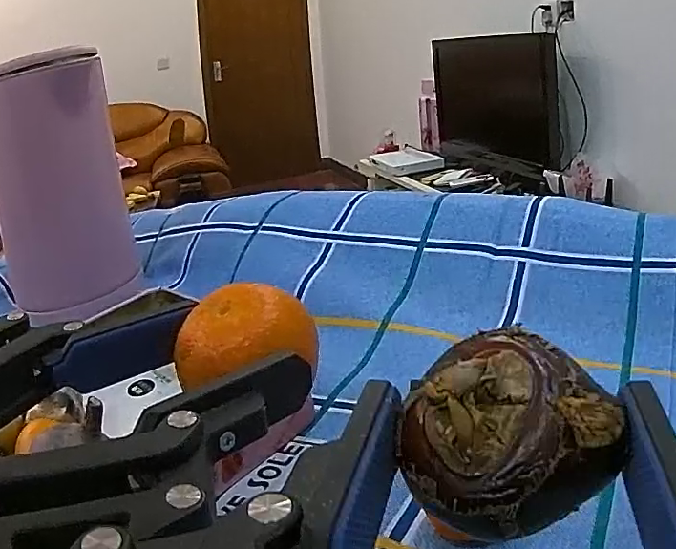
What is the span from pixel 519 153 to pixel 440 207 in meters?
1.586

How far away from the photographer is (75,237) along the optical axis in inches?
18.99

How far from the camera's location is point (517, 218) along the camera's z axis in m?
0.402

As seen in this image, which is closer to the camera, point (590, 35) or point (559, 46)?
point (590, 35)

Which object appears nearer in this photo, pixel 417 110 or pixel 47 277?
pixel 47 277

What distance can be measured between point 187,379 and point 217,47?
4430 mm

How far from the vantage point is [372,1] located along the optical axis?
10.395 feet

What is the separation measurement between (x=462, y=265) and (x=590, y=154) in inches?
60.38

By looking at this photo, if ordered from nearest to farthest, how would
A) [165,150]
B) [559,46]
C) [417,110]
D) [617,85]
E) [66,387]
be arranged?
[66,387]
[617,85]
[559,46]
[417,110]
[165,150]

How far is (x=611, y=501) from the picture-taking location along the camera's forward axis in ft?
0.690

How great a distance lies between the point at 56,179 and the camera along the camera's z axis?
1.513 feet

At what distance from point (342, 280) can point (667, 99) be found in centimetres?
134.4

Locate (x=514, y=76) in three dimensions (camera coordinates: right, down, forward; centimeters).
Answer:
(56.4, -66.0, 180.6)

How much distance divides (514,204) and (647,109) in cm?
131.0

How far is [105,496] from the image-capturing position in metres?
0.114

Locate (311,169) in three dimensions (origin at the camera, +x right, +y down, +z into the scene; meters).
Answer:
(-0.226, -0.827, 4.662)

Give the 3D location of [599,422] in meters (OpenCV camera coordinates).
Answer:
(0.045, 0.027, 0.095)

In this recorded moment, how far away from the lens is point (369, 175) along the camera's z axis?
101.51 inches

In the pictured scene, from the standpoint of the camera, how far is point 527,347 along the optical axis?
11.0cm

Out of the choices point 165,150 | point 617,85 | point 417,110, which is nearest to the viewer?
point 617,85

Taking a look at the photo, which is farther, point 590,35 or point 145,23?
point 145,23

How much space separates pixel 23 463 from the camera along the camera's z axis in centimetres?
10.9

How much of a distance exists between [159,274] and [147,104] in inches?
147.70
